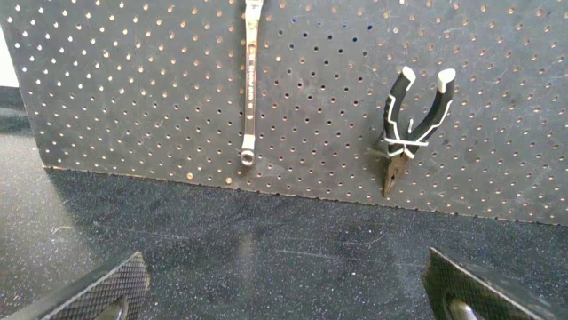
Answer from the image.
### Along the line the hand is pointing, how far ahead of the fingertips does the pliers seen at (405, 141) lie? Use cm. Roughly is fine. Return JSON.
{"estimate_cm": 22}

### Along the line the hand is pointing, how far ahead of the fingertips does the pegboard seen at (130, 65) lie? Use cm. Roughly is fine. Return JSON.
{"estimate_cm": 26}

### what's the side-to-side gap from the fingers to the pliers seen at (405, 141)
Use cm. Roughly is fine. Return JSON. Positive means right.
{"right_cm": 12}

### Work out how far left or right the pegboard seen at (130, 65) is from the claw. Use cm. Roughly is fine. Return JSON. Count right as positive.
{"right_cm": -19}

